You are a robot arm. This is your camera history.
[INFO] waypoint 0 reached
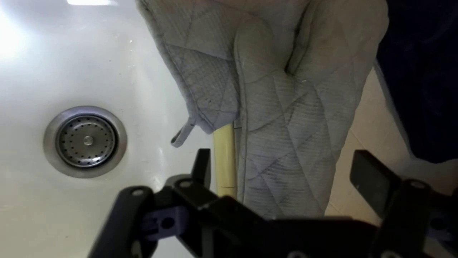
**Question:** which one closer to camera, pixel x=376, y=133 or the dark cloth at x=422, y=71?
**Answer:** The dark cloth at x=422, y=71.

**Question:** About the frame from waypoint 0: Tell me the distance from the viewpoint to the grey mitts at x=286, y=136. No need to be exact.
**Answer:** Approximately 27 cm.

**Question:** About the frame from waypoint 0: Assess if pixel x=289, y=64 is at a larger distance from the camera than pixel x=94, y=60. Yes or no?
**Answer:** No.

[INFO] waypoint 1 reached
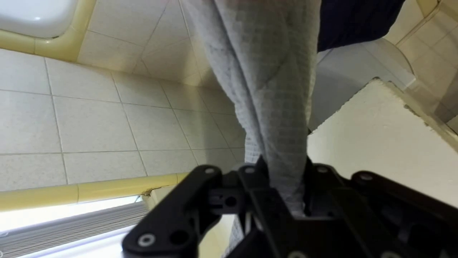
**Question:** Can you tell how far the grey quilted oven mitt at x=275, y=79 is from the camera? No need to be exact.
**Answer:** Approximately 11 cm.

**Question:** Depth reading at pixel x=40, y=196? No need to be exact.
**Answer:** Approximately 31 cm.

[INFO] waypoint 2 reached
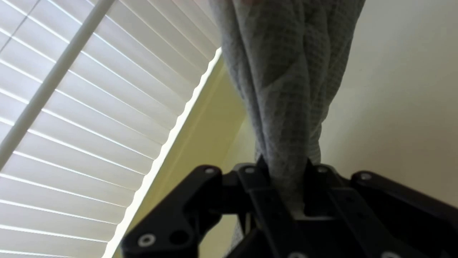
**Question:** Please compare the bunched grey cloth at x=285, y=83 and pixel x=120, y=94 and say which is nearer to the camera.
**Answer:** The bunched grey cloth at x=285, y=83.

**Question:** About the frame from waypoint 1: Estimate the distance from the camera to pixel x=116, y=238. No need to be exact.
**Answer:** Approximately 34 cm.

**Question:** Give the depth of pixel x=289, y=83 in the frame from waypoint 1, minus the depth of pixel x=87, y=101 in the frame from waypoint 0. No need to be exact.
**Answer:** -29 cm.

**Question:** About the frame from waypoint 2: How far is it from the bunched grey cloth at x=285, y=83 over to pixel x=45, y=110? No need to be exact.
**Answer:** Approximately 22 cm.

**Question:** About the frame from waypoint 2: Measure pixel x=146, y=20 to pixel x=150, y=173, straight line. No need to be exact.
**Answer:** Approximately 18 cm.

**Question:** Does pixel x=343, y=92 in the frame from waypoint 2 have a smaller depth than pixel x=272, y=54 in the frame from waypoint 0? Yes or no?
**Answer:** No.

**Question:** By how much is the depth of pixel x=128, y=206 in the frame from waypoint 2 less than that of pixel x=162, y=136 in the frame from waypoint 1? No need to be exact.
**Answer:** 18 cm.

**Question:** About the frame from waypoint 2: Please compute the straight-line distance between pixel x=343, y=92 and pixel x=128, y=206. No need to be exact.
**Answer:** Approximately 30 cm.

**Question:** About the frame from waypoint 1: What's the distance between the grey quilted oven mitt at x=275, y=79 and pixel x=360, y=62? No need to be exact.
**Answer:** Approximately 68 cm.

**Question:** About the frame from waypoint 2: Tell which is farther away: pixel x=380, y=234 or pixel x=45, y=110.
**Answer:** Pixel x=45, y=110.

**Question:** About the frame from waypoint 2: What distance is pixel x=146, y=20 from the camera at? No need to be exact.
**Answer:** Approximately 28 cm.

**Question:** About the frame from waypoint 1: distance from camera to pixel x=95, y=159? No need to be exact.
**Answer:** Approximately 38 cm.

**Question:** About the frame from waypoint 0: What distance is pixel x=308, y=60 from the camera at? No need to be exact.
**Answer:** Approximately 26 cm.

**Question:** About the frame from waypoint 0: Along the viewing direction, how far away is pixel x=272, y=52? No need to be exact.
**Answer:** Approximately 26 cm.

